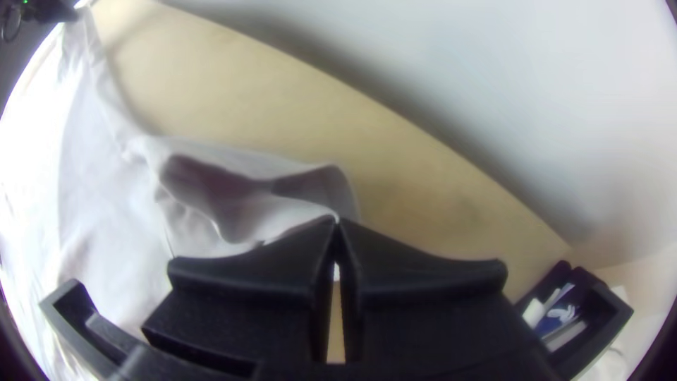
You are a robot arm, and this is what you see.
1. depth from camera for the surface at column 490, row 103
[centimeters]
24.0 cm, roughly.
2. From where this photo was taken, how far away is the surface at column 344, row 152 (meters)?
I'd estimate 0.186 m.
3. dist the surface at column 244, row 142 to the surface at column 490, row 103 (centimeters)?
26.5 cm or so.
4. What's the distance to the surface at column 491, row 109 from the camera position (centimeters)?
Estimated at 24.5 cm.
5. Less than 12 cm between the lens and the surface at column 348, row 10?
no
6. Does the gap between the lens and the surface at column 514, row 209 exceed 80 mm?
yes
